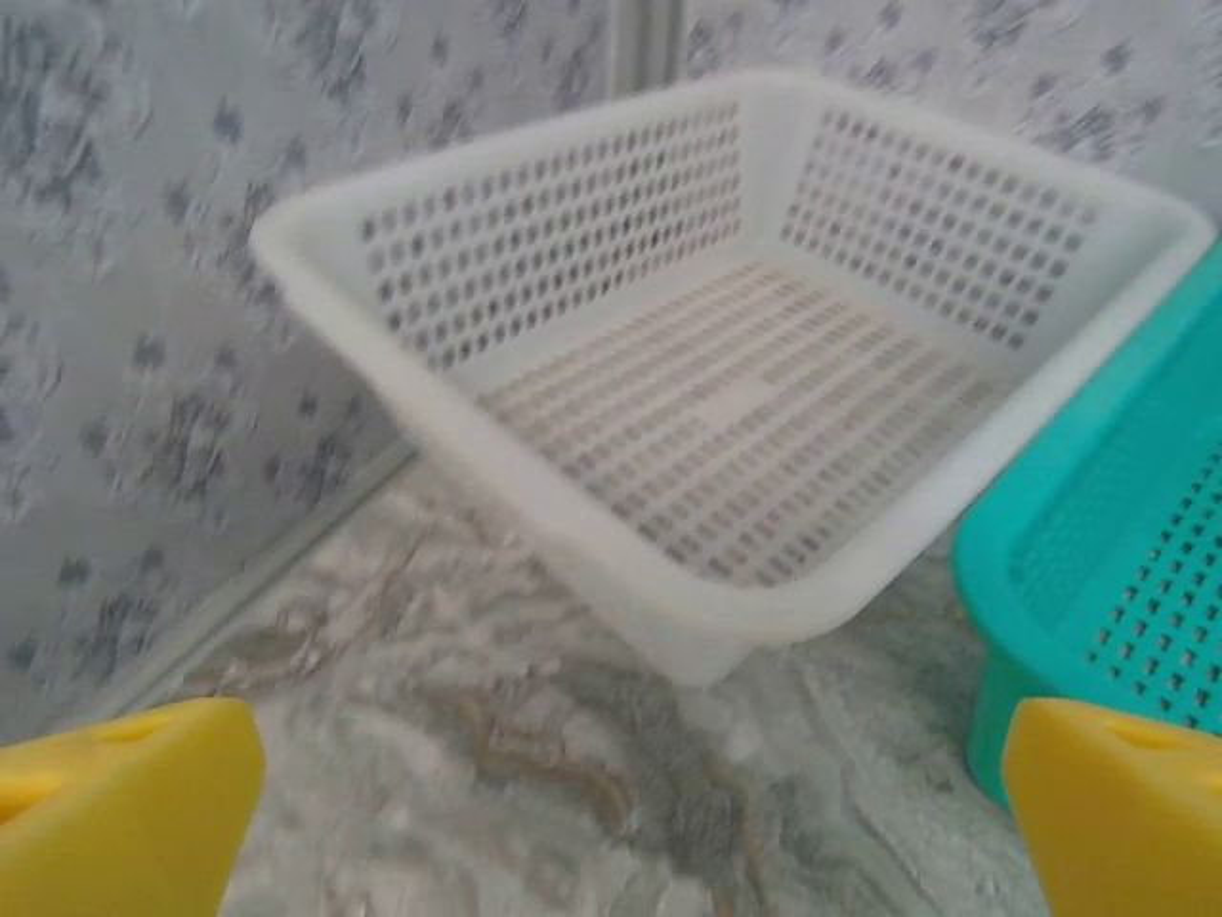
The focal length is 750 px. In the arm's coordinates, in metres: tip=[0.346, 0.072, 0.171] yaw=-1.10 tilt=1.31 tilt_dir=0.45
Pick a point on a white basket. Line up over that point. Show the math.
White basket: pixel (573, 526)
Where the gripper would land: below the picture
Offset right in the picture ~ -0.010 m
Offset up in the picture ~ 0.081 m
Picture right, in the arm's axes = (cos(yaw), sin(yaw)) = (cos(-1.10), sin(-1.10)) = (0.454, -0.891)
Picture up, in the arm's axes = (-sin(yaw), cos(yaw)) = (0.891, 0.454)
Move = offset right * picture right + offset up * picture up = -0.010 * (0.454, -0.891) + 0.081 * (0.891, 0.454) = (0.068, 0.046) m
Target = tip + move = (0.346, 0.072) + (0.068, 0.046) = (0.414, 0.118) m
Distance to move = sqrt(0.068**2 + 0.046**2) = 0.082 m
Already lined up (within 0.02 m)? 0.082 >= 0.02, so no
